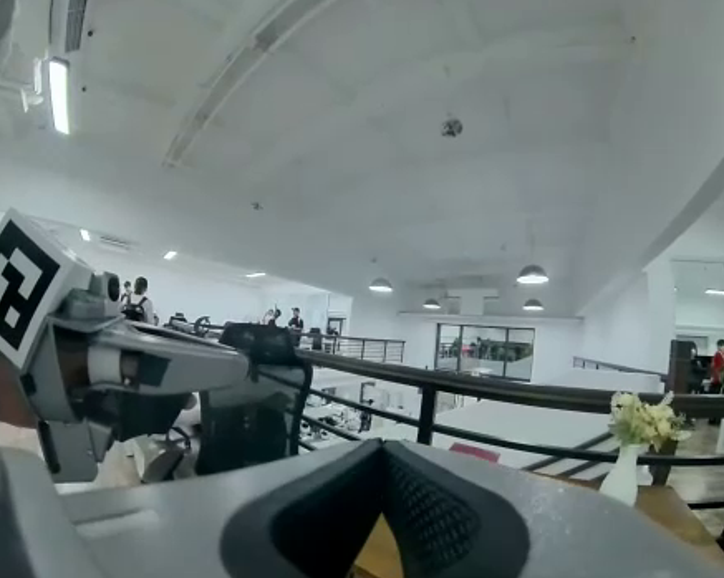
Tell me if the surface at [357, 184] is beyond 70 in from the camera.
Yes.
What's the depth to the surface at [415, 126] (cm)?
Close to 263.1 cm.
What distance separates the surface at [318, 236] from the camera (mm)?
About 4938 mm from the camera.
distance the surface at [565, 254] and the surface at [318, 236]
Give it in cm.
Around 484.8 cm.
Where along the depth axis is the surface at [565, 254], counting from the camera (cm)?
About 402.1 cm from the camera.
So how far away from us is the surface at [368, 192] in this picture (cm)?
Roughly 388.8 cm.
